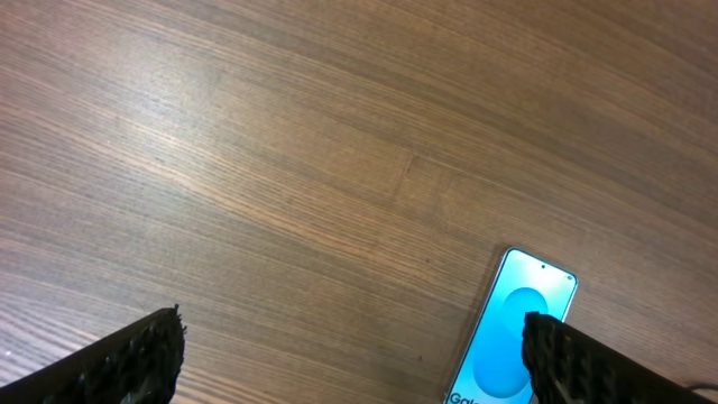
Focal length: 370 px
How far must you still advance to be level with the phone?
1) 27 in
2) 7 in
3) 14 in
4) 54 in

2

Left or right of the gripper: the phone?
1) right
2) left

1

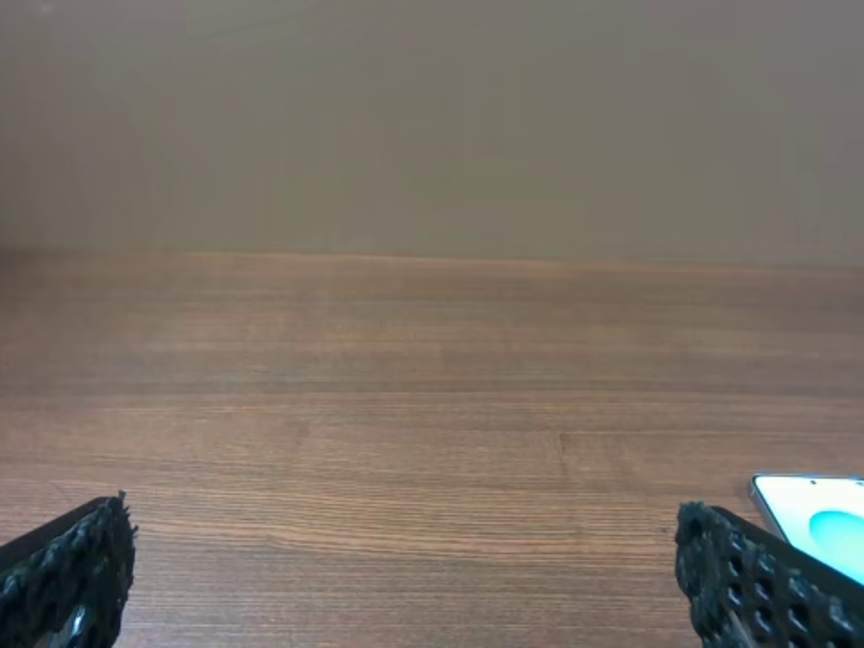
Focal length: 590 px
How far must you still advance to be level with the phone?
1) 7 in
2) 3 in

1

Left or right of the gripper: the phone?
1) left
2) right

2

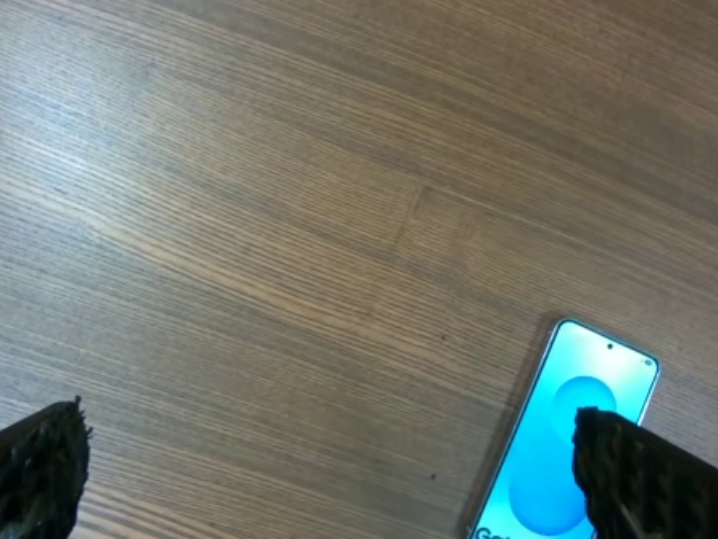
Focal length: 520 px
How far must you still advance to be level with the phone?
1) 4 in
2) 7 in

2

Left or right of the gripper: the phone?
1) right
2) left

1

